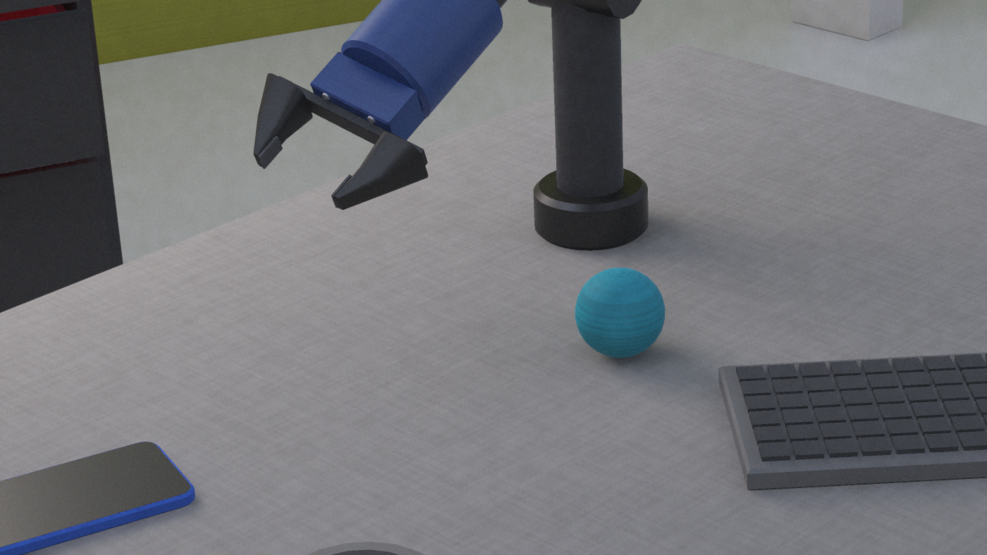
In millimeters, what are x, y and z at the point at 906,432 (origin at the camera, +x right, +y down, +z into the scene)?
(236, 89, 1301)

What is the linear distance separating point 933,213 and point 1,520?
2.318 feet

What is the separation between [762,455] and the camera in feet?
4.21

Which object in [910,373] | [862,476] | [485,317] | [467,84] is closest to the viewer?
[862,476]

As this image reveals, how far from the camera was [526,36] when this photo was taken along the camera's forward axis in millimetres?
4136

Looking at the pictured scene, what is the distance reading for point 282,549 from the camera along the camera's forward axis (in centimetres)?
124.7

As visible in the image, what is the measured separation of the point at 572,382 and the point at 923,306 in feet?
0.81

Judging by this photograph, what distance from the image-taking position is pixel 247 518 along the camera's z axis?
1.28 m

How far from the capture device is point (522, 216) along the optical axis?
1.65 m

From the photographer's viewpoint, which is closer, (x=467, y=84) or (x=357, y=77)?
(x=357, y=77)

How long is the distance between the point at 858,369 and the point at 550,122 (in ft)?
1.66

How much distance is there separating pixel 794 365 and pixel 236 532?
1.178 feet

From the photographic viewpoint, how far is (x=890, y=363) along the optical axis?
1385 millimetres

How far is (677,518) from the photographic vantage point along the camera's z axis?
1.26m

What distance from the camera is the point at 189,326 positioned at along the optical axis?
150.5 centimetres

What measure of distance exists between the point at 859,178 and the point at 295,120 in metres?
0.53

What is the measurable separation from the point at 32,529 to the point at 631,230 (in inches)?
20.07

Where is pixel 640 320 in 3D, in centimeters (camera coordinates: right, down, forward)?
(9.1, 2.7, 140.6)

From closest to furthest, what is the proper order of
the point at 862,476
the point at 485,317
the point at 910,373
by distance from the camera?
the point at 862,476 → the point at 910,373 → the point at 485,317

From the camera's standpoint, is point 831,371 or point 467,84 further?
point 467,84

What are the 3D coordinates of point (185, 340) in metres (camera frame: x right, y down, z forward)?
(-0.200, 0.041, 1.486)

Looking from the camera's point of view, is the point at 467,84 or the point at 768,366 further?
the point at 467,84

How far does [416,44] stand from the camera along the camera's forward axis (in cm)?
131.1
